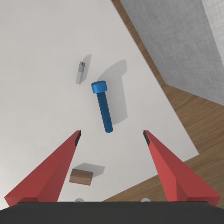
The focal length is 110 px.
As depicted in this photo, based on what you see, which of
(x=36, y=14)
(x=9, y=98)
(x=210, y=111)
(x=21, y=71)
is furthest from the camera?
(x=210, y=111)

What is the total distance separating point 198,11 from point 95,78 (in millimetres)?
310

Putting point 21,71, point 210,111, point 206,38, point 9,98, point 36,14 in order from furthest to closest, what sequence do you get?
point 210,111, point 206,38, point 9,98, point 21,71, point 36,14

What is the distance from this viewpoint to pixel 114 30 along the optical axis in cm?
21.1

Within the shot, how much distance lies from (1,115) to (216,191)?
2085 mm

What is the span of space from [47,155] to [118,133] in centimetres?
21.5

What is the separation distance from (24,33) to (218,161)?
1711 millimetres

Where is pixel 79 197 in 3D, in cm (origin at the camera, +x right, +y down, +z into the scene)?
(-11.5, 30.4, 40.5)

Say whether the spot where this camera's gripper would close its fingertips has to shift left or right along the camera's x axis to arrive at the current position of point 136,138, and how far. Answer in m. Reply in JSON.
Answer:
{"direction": "right", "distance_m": 0.067}

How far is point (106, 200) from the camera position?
4.626ft

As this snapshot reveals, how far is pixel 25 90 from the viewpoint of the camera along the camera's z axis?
0.832 feet

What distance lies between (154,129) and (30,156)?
359 millimetres

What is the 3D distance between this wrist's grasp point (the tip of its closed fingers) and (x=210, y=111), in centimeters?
114.3

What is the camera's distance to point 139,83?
0.820ft

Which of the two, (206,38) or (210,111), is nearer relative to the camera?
(206,38)

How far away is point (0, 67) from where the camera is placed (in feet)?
0.77

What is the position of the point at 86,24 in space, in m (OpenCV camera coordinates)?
(-0.047, -0.160, 0.207)

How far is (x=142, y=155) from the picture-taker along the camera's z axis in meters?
0.33

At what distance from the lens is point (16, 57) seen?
22.7cm

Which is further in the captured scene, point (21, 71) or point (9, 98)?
point (9, 98)

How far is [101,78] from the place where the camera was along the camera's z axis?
0.24 meters

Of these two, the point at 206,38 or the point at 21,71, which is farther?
the point at 206,38

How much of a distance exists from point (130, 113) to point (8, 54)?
28.2 centimetres

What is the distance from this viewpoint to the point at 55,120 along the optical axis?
284 millimetres

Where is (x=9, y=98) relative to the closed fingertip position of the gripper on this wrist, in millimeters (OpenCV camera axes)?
(-234, -59, 105)

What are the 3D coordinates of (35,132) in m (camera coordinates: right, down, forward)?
(-0.200, 0.054, 0.297)
